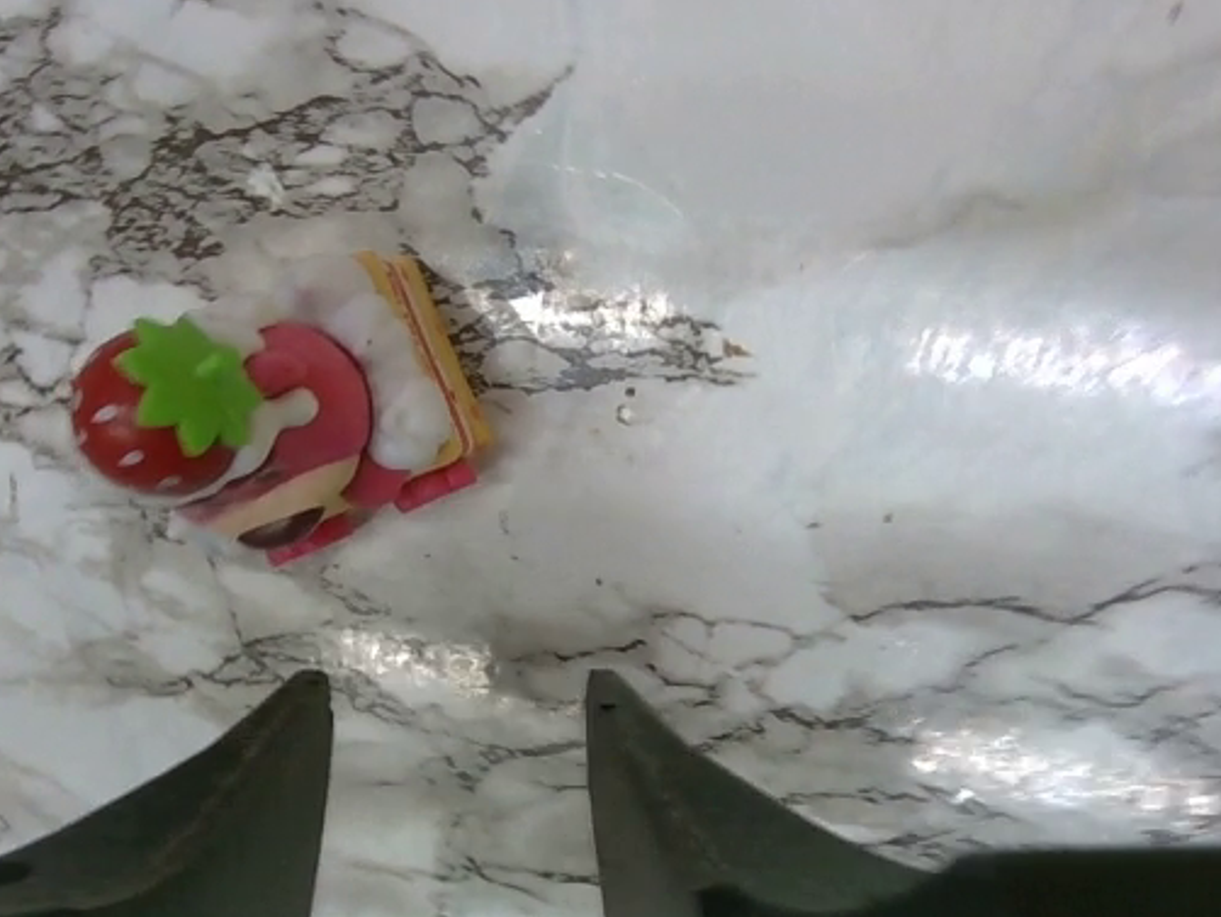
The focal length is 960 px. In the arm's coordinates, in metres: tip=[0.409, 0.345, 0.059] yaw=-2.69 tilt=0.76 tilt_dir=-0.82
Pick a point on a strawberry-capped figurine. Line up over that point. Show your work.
Strawberry-capped figurine: at (302, 404)
Spot straight below the gripper: (512, 642)
Error right in the picture ≈ -0.014 m
Error up in the picture ≈ 0.045 m
Picture right, in the arm's axes = (cos(yaw), sin(yaw)) = (cos(-2.69), sin(-2.69)) = (-0.900, -0.436)
Picture up, in the arm's axes = (-sin(yaw), cos(yaw)) = (0.436, -0.900)
Move = error right · picture right + error up · picture up = -0.014 · (-0.900, -0.436) + 0.045 · (0.436, -0.900) = (0.032, -0.034) m
Goal = tip + move = (0.409, 0.345) + (0.032, -0.034) = (0.441, 0.311) m
Length of the move = √(0.032² + (-0.034)²) = 0.047 m
Lined up before moving (within 0.02 m)? 0.047 ≥ 0.02, so no
